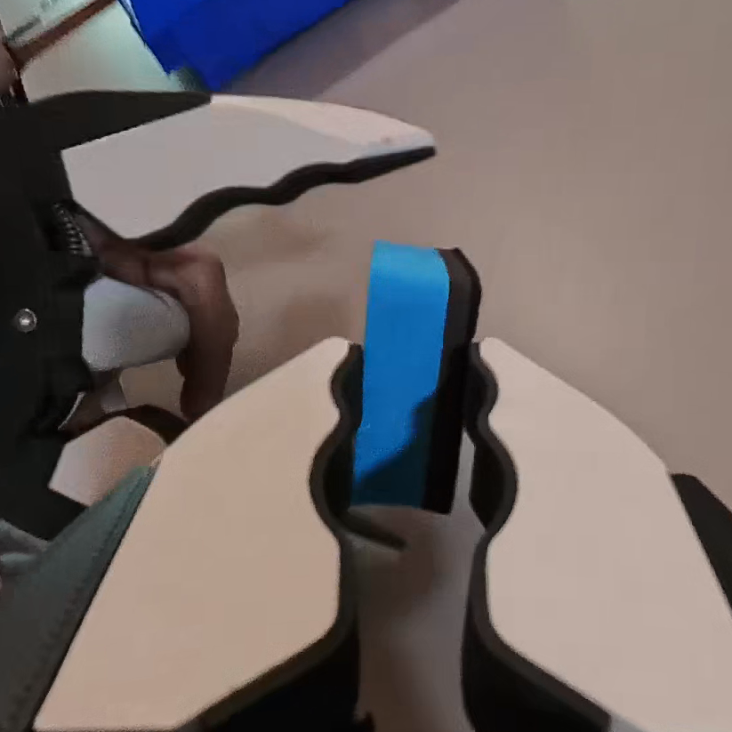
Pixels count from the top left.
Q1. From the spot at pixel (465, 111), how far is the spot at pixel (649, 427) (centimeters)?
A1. 21.3cm.

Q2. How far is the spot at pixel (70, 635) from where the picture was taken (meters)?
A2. 0.074m.

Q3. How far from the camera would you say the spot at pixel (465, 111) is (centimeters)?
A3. 36.9cm.

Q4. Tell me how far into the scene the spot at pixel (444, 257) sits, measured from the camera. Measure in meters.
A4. 0.138m.

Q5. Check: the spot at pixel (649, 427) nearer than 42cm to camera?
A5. Yep.

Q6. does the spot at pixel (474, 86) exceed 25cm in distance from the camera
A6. Yep.

